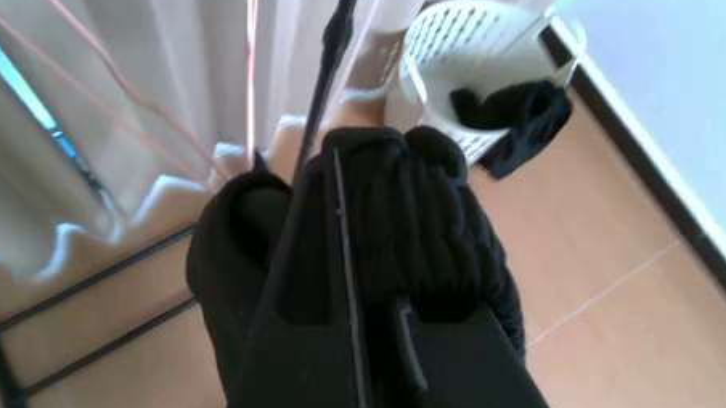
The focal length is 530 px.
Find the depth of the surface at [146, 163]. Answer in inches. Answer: 46.4
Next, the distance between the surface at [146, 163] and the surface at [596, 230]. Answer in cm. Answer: 125.4
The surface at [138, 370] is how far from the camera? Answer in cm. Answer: 120.1
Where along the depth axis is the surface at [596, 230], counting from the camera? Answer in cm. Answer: 159.0
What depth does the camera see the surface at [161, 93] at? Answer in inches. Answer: 35.3
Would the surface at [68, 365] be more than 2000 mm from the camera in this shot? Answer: No.
